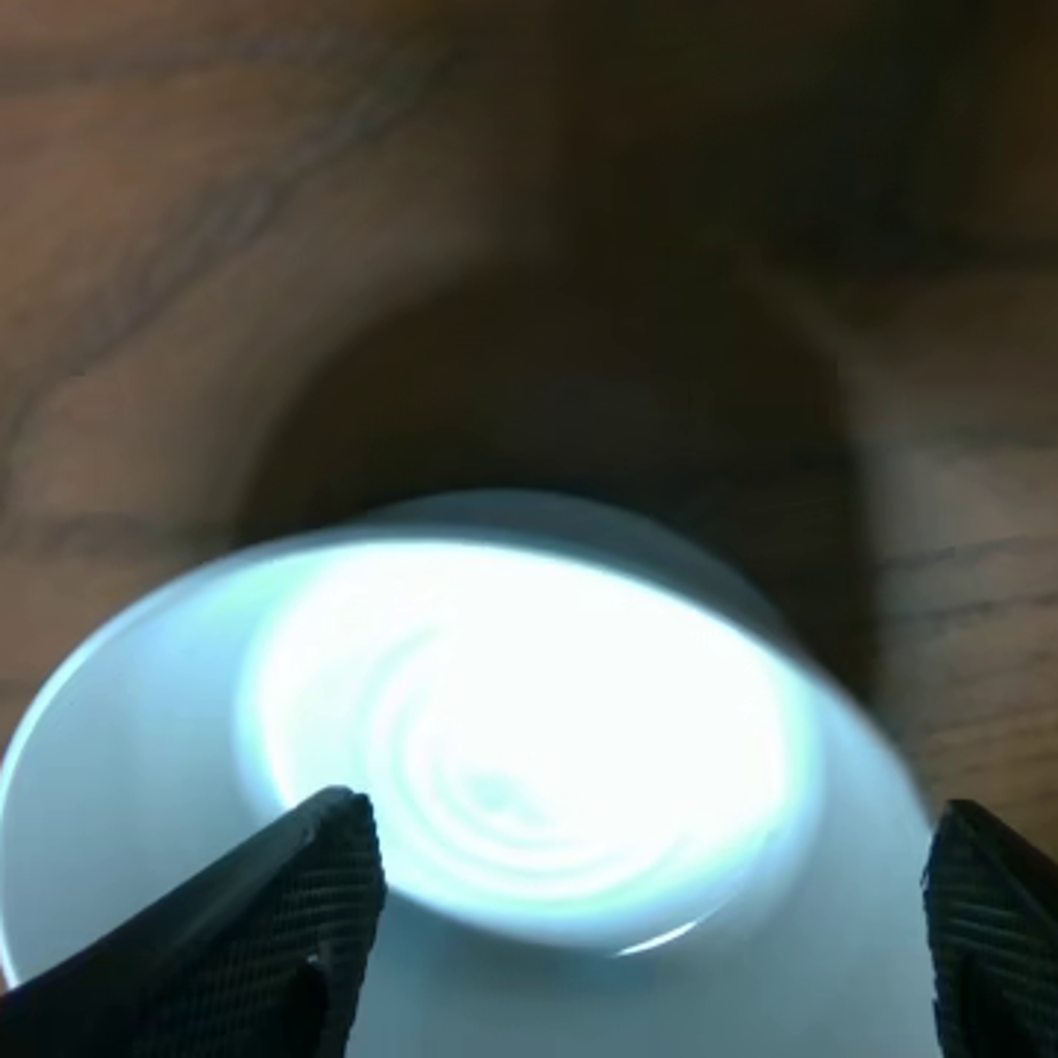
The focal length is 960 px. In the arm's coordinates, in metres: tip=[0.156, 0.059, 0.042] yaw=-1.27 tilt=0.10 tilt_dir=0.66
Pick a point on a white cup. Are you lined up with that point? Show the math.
White cup: pixel (483, 656)
Spot straight below the gripper: (654, 642)
Gap right in the picture ≈ -0.026 m
Gap up in the picture ≈ -0.003 m
Picture right, in the arm's axes = (cos(yaw), sin(yaw)) = (cos(-1.27), sin(-1.27)) = (0.296, -0.955)
Picture up, in the arm's axes = (-sin(yaw), cos(yaw)) = (0.955, 0.296)
Move = gap right * picture right + gap up * picture up = -0.026 * (0.296, -0.955) + (-0.003) * (0.955, 0.296) = (-0.011, 0.024) m
New position = tip + move = (0.156, 0.059) + (-0.011, 0.024) = (0.145, 0.083) m
Length of the move = sqrt((-0.011)^2 + 0.024^2) = 0.026 m
Lined up (within 0.02 m)? 0.026 >= 0.02, so no
